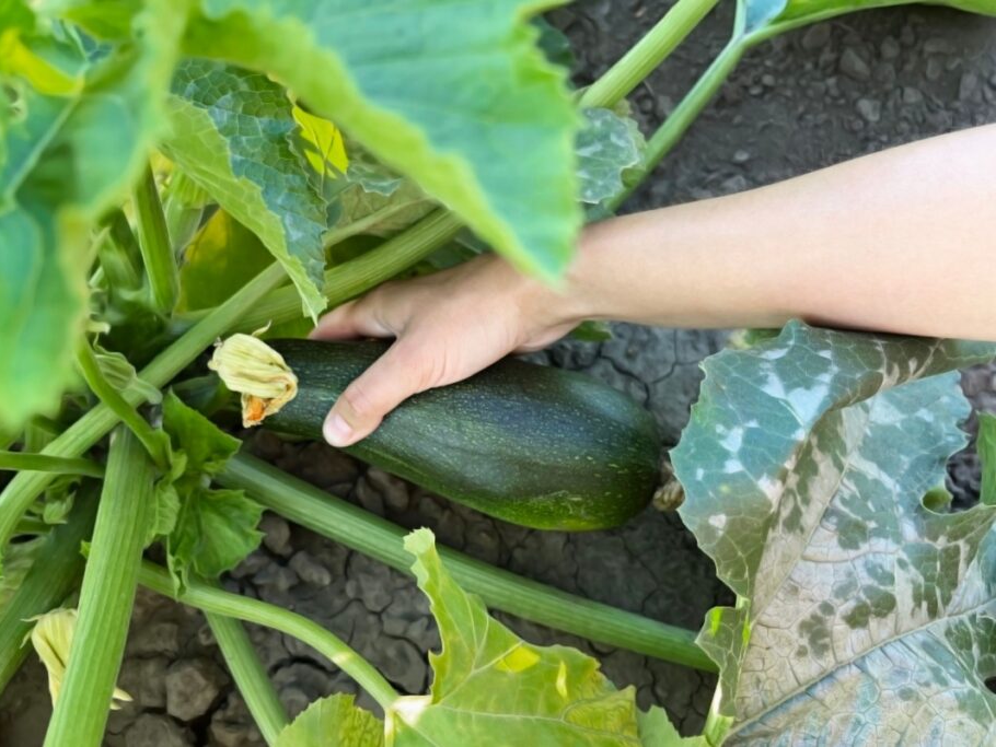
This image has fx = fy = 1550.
Seen from the camera, the thick plant stalk seen at column 460, row 568 lies at a depth of 34.8 inches.
The estimated depth of the surface at column 532, row 163 from the camera is 19.1 inches.
The distance from the camera to the zucchini seen at column 493, row 436 comes out to 33.9 inches.
Measured from the camera, the surface at column 383, row 593 is 37.7 inches away.
The depth at the surface at column 740, row 440 is 30.4 inches.
In this image, the depth of the surface at column 931, row 584 is roughly 32.2 inches.
